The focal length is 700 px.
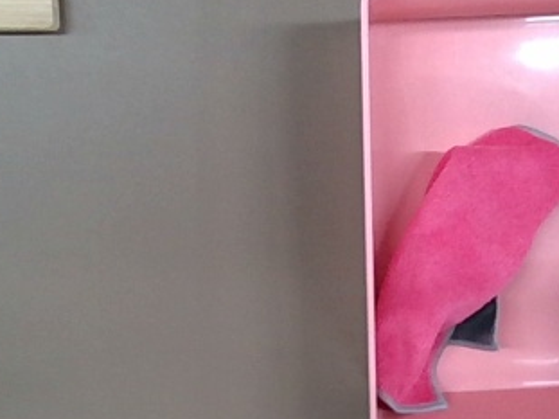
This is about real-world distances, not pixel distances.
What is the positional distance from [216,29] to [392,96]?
0.142 meters

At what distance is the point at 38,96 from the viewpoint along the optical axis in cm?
55.0

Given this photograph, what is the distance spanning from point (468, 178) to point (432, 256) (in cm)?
6.3

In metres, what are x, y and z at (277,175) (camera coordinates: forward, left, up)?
(0.555, 0.001, 0.026)

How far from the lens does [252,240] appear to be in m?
0.561

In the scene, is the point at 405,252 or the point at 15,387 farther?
the point at 15,387

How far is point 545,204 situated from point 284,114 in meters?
0.210

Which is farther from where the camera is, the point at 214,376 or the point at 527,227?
the point at 214,376

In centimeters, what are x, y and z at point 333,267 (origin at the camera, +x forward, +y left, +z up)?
(56.4, -4.4, -4.7)

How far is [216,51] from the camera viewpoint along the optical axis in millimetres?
543

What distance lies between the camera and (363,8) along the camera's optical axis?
439mm

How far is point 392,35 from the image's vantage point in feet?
1.767

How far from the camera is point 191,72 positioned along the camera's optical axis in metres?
0.545

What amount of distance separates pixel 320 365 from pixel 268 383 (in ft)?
0.153

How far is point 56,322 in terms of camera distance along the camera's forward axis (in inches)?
22.49

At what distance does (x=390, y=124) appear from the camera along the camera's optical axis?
0.548 m

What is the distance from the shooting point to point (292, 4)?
1.766ft

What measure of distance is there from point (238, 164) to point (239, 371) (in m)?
0.171

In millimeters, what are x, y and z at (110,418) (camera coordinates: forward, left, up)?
(581, 145, -178)

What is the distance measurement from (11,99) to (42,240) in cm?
11.0
